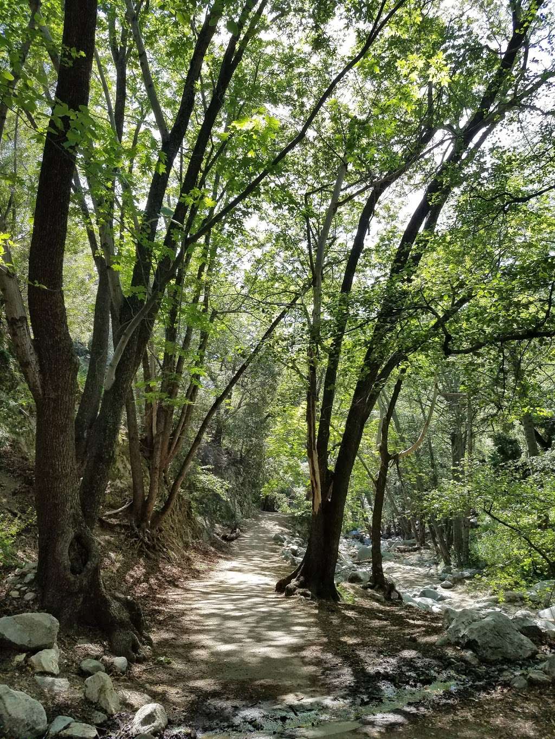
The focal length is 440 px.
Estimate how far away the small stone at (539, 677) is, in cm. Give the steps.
Endpoints: (527, 679), (551, 678)
Actual size ≈ 21.2 cm
Apparent size = √((551 − 527)² + (679 − 678)²) = 24 px
Distance from the camera = focal length × actual size / apparent size = 440 × 21.2 / 24 = 388.7 cm
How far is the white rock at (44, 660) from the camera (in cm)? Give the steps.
Endpoints: (29, 659), (59, 659)
Actual size ≈ 22.9 cm
Apparent size = 59 − 29 = 30 px
Distance from the camera = focal length × actual size / apparent size = 440 × 22.9 / 30 = 335.9 cm
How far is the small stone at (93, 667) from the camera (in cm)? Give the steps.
Endpoints: (78, 668), (105, 668)
Actual size ≈ 21.5 cm
Apparent size = 105 − 78 = 27 px
Distance from the camera = focal length × actual size / apparent size = 440 × 21.5 / 27 = 350.4 cm
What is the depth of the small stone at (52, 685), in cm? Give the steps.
Endpoints: (35, 681), (69, 685)
Actual size ≈ 25.1 cm
Apparent size = √((69 − 35)² + (685 − 681)²) = 34 px
Distance from the camera = focal length × actual size / apparent size = 440 × 25.1 / 34 = 324.8 cm
